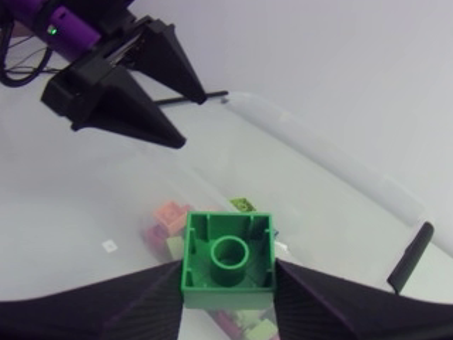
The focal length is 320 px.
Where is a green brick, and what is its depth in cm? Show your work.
Pixel: (228, 247)
Edge pixels: (228, 213), (228, 309)
Size in pixels = 309 − 213 = 96 px
Physical size ≈ 3.5 cm
Distance from the camera = focal length × physical size ÷ size in pixels = 320 × 3.5 ÷ 96 = 11.7 cm
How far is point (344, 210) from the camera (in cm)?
34.3
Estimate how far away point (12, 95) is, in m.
0.653
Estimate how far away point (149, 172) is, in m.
0.527
